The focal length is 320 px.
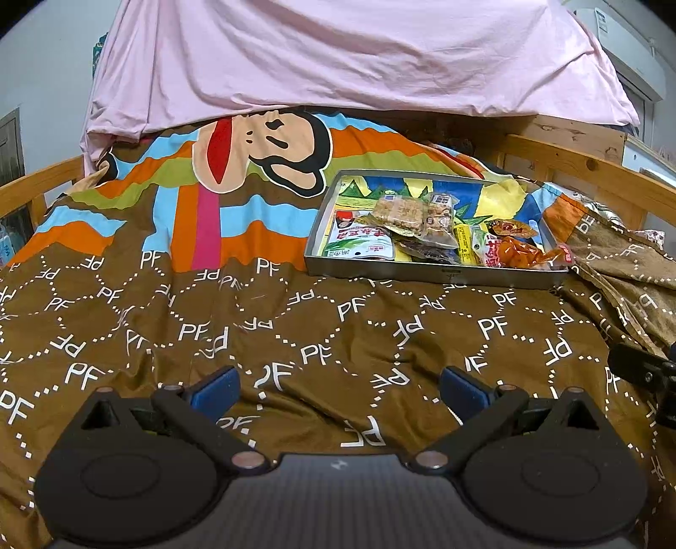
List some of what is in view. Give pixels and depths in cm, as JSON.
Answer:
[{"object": "soft brown quilt", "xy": [338, 330], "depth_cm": 30.8}, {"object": "glossy white-and-green pouch", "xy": [359, 243], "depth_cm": 41.2}, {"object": "snacks", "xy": [443, 235], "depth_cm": 38.5}, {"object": "shallow metal tray", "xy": [426, 273], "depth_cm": 37.0}, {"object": "pink sheet", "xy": [338, 55], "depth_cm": 58.4}, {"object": "orange-red packet", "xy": [524, 254], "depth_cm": 34.8}]

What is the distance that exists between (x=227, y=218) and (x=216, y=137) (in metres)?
0.248

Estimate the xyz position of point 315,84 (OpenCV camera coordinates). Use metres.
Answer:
(-0.058, -0.485, 0.610)

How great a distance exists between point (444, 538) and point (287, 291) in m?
0.344

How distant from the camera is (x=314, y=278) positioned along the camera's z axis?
401mm

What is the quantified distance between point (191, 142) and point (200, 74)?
26.9 centimetres

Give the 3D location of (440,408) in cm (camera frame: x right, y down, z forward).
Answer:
(7.4, 8.5, 21.3)

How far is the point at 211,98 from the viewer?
0.611 m

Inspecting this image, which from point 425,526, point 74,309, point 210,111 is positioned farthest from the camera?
point 210,111

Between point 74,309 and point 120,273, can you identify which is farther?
point 120,273

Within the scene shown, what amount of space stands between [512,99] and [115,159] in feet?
3.193

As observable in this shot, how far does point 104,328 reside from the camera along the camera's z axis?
0.262 metres

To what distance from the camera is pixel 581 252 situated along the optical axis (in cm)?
36.5

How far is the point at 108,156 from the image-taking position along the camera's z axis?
1.841 ft

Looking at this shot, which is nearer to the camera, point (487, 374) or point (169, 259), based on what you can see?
point (487, 374)

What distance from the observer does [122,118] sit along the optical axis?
21.94 inches

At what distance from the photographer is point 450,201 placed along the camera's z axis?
0.441 m

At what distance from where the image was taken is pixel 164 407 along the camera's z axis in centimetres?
7.8
